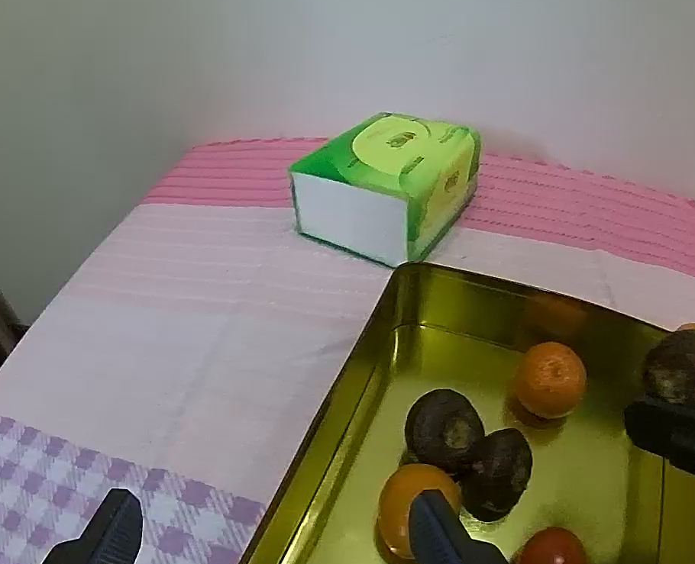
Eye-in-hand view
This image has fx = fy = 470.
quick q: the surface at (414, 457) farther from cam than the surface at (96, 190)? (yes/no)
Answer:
No
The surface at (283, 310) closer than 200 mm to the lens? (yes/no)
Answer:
No
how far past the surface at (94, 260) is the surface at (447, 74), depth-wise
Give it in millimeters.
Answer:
65 mm
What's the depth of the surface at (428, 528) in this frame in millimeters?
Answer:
96 mm
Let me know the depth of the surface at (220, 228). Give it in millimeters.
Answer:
383 mm
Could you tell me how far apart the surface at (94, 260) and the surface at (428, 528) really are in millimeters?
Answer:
370 mm
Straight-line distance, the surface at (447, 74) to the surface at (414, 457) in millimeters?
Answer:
371 mm
